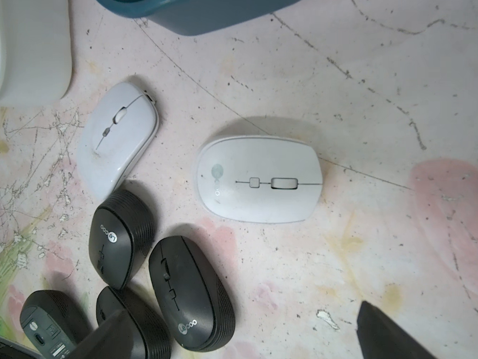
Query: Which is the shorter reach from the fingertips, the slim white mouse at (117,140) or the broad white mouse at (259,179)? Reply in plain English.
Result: Given the slim white mouse at (117,140) and the broad white mouse at (259,179), the closer one to the gripper is the broad white mouse.
